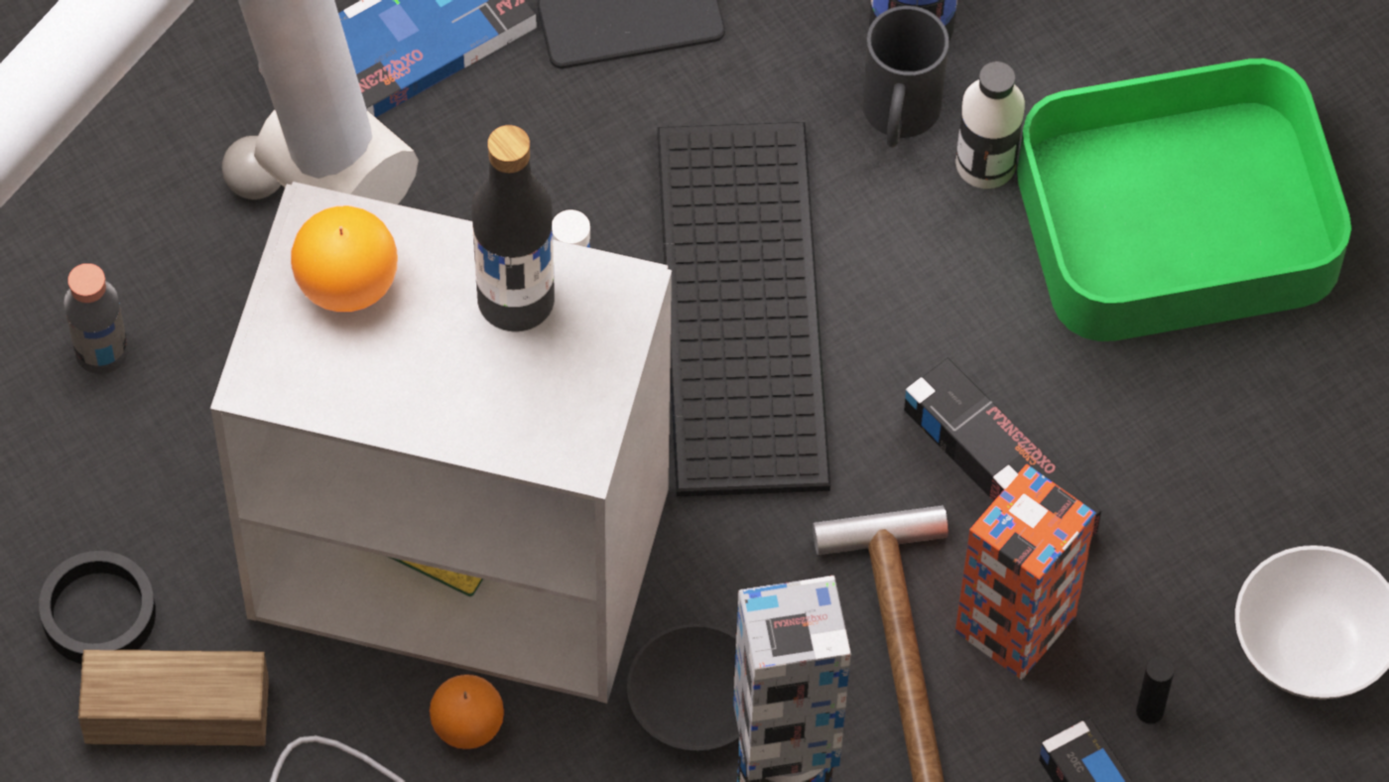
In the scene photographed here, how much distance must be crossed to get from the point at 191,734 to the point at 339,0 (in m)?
0.730

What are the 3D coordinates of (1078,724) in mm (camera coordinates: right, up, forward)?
(313, -272, 3783)

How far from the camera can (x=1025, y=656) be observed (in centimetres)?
380.1

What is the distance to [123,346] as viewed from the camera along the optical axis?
395.5 cm

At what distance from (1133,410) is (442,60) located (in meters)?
0.683

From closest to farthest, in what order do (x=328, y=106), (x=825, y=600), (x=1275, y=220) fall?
(x=825, y=600) < (x=328, y=106) < (x=1275, y=220)

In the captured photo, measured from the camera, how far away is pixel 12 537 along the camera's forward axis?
3.893 meters

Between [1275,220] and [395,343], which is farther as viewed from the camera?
[1275,220]

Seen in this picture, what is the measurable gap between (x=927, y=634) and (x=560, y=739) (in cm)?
31.9

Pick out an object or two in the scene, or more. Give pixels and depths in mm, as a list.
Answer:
- mug (904, 72): 3995 mm
- bowl (687, 687): 3832 mm

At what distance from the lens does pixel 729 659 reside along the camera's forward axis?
3.836 metres

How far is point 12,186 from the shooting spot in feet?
11.170

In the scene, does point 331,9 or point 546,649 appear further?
point 546,649

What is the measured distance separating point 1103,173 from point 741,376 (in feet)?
1.255

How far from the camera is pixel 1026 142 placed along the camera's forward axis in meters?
4.005

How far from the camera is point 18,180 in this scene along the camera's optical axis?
3405 millimetres

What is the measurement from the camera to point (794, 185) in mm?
4043

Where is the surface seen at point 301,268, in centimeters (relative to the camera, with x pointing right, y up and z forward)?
(-29.8, 9.3, 352.2)
